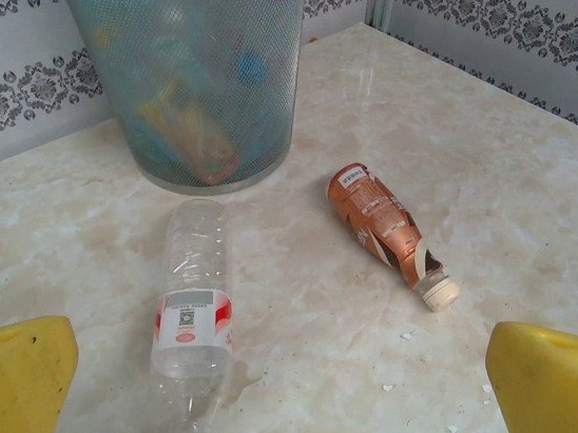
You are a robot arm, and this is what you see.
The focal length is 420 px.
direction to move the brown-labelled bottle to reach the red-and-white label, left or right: left
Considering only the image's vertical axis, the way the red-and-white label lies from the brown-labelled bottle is down.
